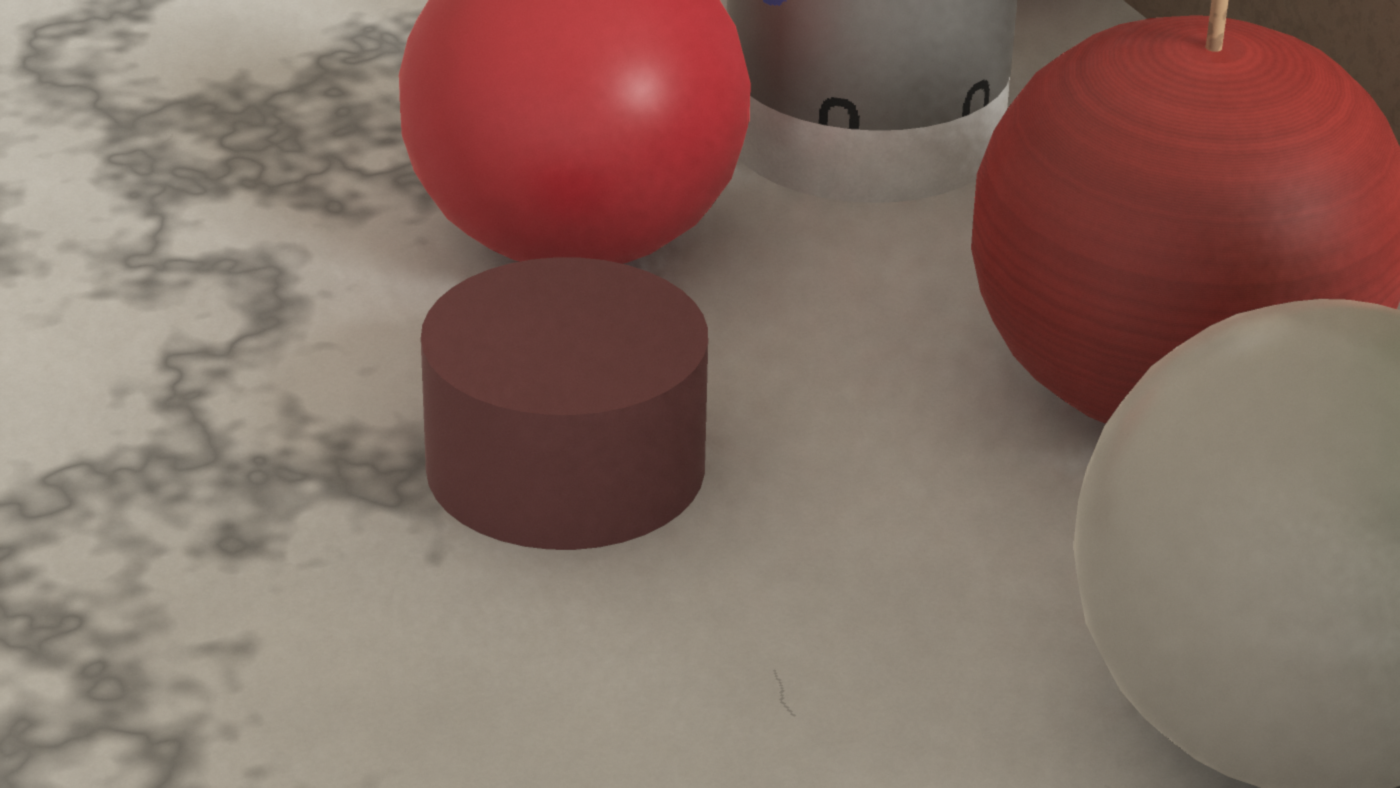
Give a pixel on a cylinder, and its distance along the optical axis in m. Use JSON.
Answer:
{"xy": [564, 402], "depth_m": 0.443}

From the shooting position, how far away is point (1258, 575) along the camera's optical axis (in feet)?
1.224

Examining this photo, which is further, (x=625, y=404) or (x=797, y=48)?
(x=797, y=48)

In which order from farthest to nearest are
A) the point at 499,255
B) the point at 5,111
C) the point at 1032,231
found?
the point at 5,111, the point at 499,255, the point at 1032,231

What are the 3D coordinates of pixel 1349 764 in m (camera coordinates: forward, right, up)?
(0.383, 0.083, -0.048)

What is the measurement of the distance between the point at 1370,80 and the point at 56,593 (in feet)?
0.828

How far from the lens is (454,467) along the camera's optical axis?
454 millimetres

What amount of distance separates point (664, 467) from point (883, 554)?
36 mm

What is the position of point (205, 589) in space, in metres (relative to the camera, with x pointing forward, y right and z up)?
(0.444, -0.074, -0.029)

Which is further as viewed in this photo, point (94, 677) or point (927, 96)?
point (927, 96)

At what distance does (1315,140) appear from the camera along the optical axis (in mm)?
445

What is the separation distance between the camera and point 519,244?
50.1 centimetres

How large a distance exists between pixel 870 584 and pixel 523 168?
0.308 ft

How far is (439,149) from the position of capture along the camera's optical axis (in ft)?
1.625

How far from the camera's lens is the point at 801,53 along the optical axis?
0.528m

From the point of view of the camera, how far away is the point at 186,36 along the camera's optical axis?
589mm

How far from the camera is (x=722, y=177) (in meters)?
0.506

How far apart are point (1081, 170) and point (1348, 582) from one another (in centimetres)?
9.9
